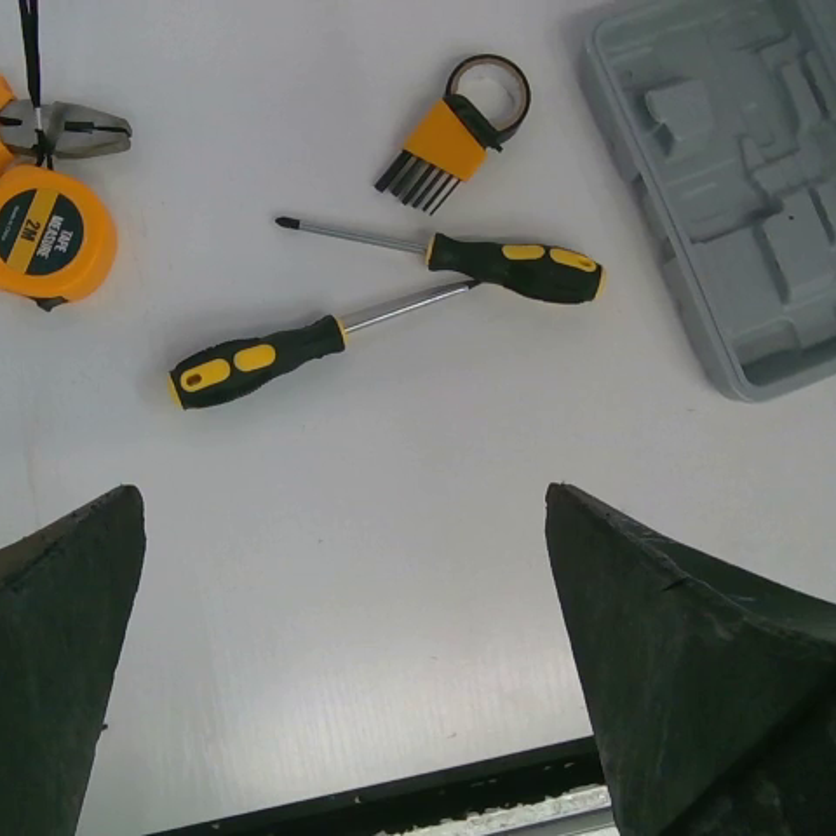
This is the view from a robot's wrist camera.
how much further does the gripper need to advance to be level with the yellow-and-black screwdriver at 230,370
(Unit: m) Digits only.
0.127
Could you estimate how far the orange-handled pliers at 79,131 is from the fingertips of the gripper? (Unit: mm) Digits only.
257
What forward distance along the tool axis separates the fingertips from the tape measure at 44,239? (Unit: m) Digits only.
0.176
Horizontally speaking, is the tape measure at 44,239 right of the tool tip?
no
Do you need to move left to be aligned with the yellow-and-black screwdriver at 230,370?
yes
